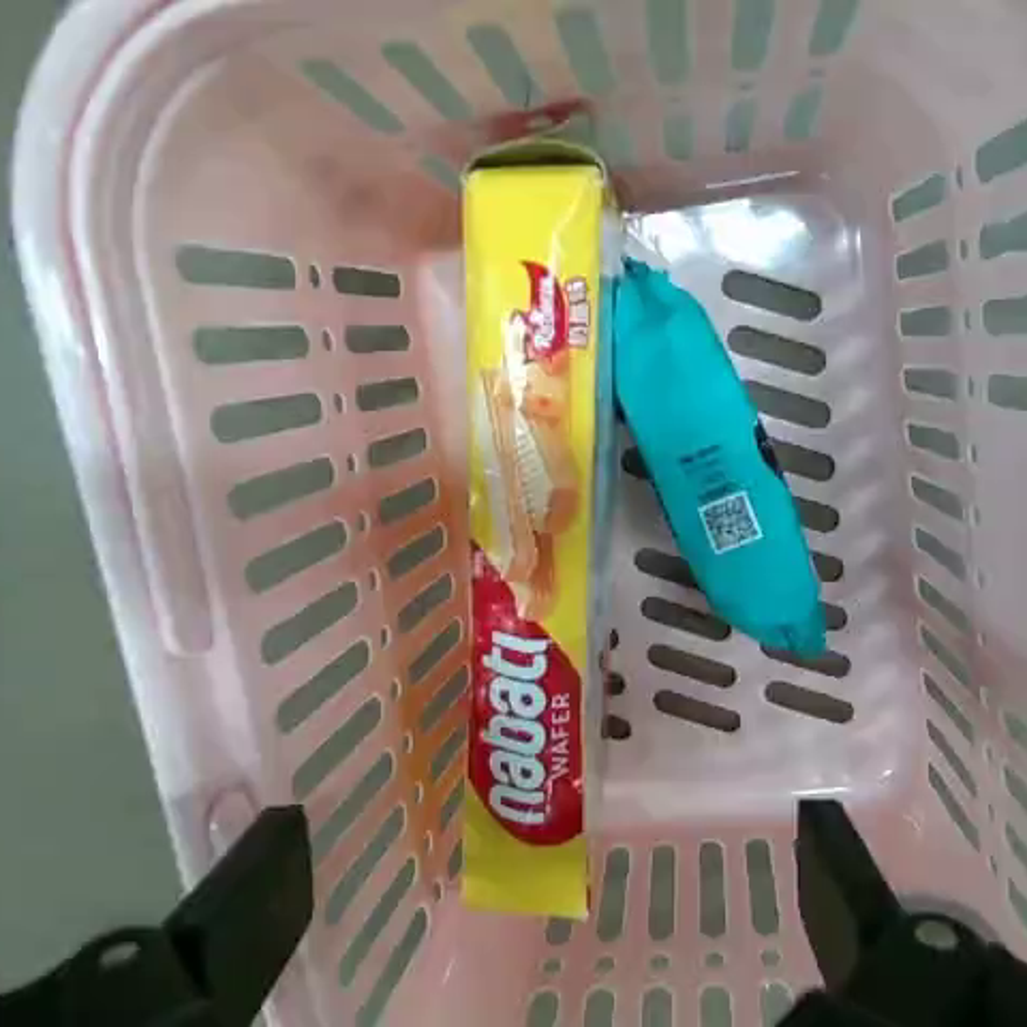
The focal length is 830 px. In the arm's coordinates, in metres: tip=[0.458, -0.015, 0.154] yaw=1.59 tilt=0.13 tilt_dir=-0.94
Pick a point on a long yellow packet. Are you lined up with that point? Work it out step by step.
Long yellow packet: pixel (529, 685)
Going straight down, the gripper lands at: (603, 670)
Offset right in the image ≈ -0.017 m
Offset up in the image ≈ 0.002 m
Image right, in the arm's axes = (cos(yaw), sin(yaw)) = (cos(1.59), sin(1.59)) = (-0.019, 1.000)
Image up, in the arm's axes = (-sin(yaw), cos(yaw)) = (-1.000, -0.019)
Move = offset right × image right + offset up × image up = -0.017 × (-0.019, 1.000) + 0.002 × (-1.000, -0.019) = (-0.002, -0.017) m
Target = tip + move = (0.458, -0.015) + (-0.002, -0.017) = (0.456, -0.032) m
Length of the move = √((-0.002)² + (-0.017)²) = 0.017 m
Lined up (within 0.02 m)? 0.017 < 0.02, so yes
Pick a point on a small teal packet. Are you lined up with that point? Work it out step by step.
Small teal packet: pixel (704, 488)
Going straight down, the gripper lands at: (603, 670)
Offset right in the image ≈ 0.027 m
Offset up in the image ≈ 0.044 m
Image right, in the arm's axes = (cos(yaw), sin(yaw)) = (cos(1.59), sin(1.59)) = (-0.019, 1.000)
Image up, in the arm's axes = (-sin(yaw), cos(yaw)) = (-1.000, -0.019)
Move = offset right × image right + offset up × image up = 0.027 × (-0.019, 1.000) + 0.044 × (-1.000, -0.019) = (-0.045, 0.026) m
Target = tip + move = (0.458, -0.015) + (-0.045, 0.026) = (0.413, 0.011) m
Length of the move = √((-0.045)² + 0.026²) = 0.052 m
Lined up (within 0.02 m)? 0.052 ≥ 0.02, so no
